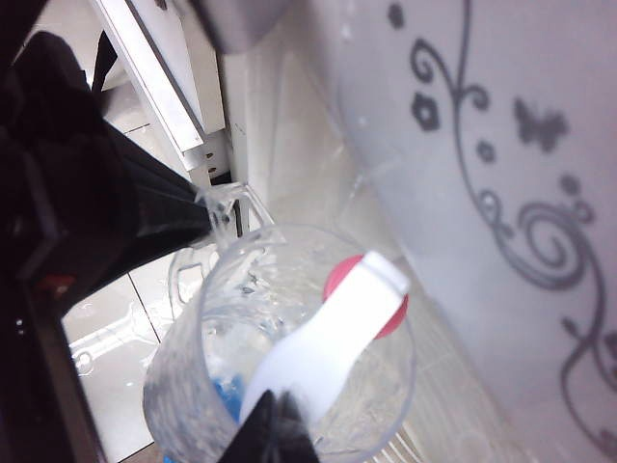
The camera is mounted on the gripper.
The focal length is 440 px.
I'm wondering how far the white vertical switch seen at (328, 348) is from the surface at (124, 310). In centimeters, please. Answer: 100.0 cm
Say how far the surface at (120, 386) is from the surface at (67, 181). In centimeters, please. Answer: 101.2 cm
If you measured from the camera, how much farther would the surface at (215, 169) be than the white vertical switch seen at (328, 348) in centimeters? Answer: 37.7 cm
